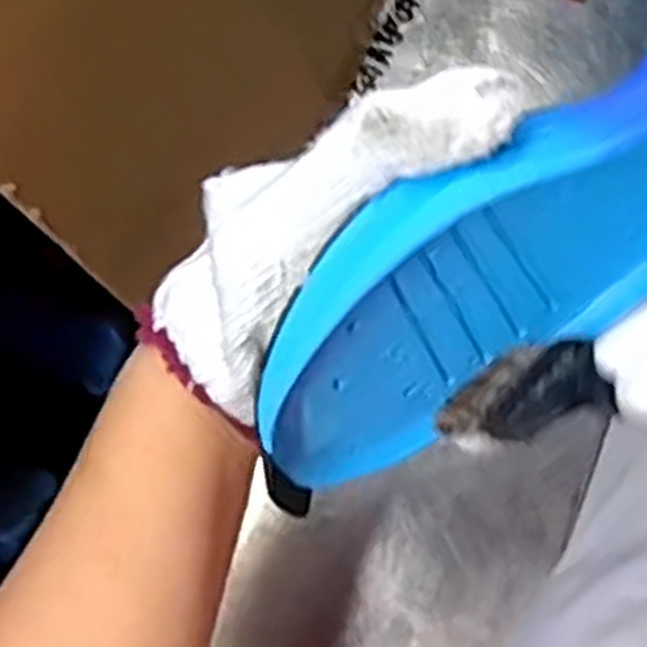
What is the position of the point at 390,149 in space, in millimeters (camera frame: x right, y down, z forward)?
(18, -45, 252)

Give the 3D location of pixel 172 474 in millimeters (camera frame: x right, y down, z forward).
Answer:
(-40, 40, 289)

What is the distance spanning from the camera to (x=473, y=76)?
248 mm

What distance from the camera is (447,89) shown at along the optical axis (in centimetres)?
25.0

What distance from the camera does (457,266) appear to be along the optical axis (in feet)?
0.93

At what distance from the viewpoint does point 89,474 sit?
0.962 feet

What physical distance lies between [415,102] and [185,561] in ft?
0.46

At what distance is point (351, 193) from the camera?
0.26 meters

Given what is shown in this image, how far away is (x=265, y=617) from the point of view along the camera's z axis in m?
0.50

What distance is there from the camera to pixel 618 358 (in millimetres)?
269

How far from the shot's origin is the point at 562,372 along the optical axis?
299mm

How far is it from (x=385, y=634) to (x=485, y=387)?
0.22 m

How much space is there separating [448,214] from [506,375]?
71 millimetres

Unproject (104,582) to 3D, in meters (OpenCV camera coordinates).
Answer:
(-0.055, 0.065, 0.278)

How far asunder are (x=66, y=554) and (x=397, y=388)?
99 millimetres

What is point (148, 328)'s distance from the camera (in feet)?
0.97

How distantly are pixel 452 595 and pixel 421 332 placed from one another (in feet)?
0.78
